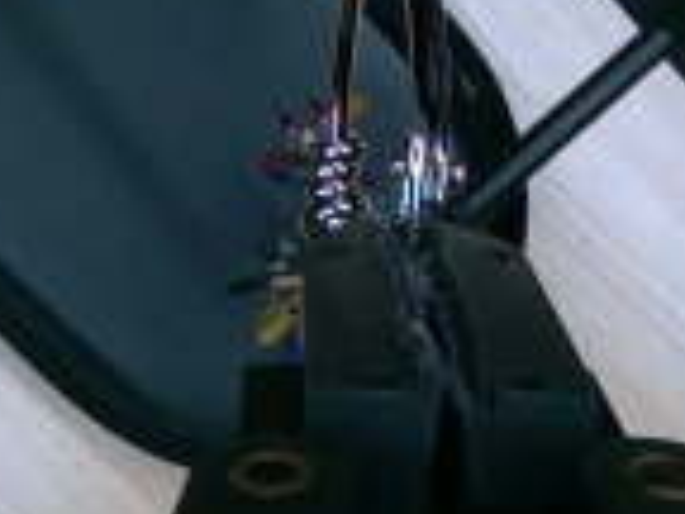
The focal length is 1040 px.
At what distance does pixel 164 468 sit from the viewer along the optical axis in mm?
321

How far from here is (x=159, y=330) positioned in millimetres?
318

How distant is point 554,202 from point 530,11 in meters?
0.06

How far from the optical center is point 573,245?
33.2cm

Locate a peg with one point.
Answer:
[577, 121]

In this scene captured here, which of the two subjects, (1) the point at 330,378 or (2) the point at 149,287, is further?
(2) the point at 149,287

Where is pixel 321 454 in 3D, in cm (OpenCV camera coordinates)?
(-0.2, 1.5, 7.7)

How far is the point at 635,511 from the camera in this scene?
0.07 m

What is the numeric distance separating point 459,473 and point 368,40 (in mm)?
249

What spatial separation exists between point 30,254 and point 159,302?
42 millimetres

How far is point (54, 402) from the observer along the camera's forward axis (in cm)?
31.7

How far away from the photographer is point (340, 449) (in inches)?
3.25

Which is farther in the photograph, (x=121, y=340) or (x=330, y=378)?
(x=121, y=340)

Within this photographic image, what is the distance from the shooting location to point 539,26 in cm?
32.8

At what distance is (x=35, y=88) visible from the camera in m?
0.31

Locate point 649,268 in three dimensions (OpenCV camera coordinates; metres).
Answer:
(0.099, 0.004, 0.335)

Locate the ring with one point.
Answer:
(397, 16)

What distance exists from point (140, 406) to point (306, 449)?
250 millimetres
